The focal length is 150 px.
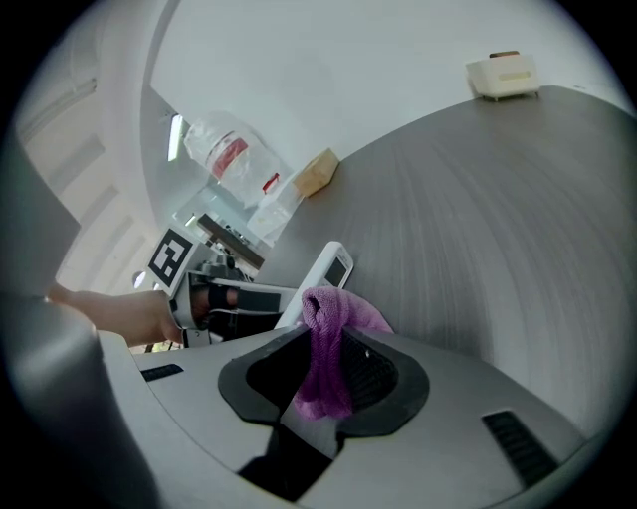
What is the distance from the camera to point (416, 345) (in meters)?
0.065

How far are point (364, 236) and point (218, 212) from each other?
181.93 inches

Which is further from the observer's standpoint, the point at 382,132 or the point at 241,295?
the point at 382,132

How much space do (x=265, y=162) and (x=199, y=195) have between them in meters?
4.320

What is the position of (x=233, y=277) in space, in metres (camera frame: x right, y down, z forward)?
(-0.119, 0.035, 0.179)

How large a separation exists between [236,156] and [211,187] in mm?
4133

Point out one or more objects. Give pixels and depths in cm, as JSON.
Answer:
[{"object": "cloth", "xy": [326, 358], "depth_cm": 9.8}]

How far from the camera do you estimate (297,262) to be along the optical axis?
11.38 inches

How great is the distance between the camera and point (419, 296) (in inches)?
4.42

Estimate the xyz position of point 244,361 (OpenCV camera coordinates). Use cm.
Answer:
(-3.5, 4.9, 5.3)

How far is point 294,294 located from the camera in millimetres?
146

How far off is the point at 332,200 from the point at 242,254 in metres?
1.853

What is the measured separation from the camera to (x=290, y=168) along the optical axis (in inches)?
27.99

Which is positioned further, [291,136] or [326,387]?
[291,136]

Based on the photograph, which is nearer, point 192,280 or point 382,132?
point 192,280

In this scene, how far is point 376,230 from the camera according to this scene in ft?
0.651

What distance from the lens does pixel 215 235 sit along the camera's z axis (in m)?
1.624

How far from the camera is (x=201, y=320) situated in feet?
0.396
